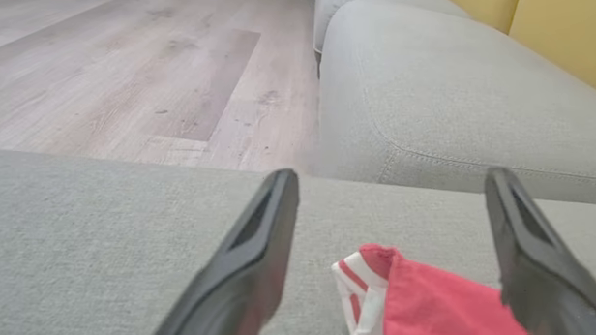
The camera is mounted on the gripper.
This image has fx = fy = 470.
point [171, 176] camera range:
37.0cm
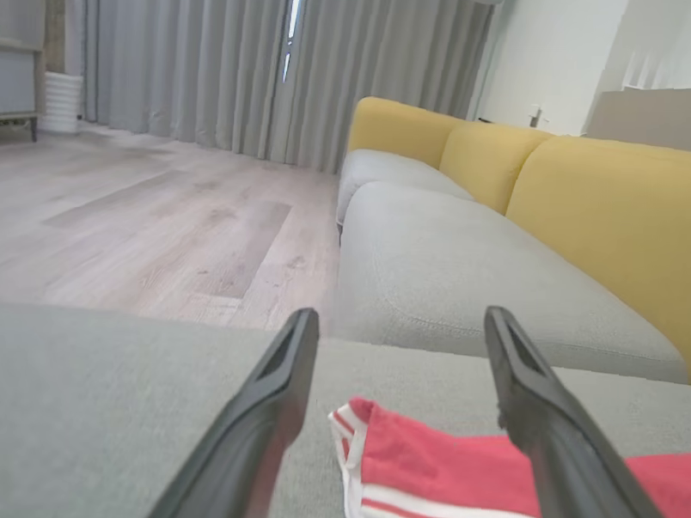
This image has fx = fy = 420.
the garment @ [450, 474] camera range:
22.3cm
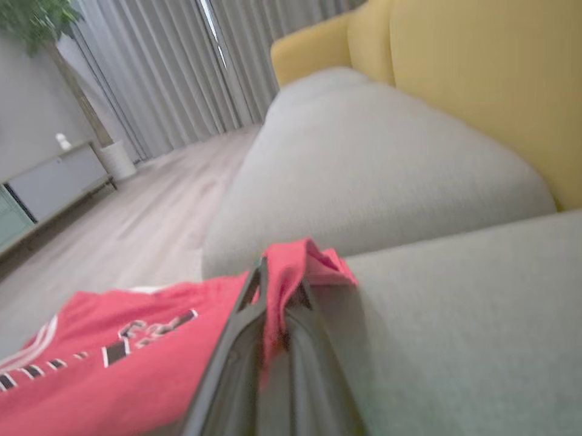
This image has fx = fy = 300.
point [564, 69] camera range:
39.9cm
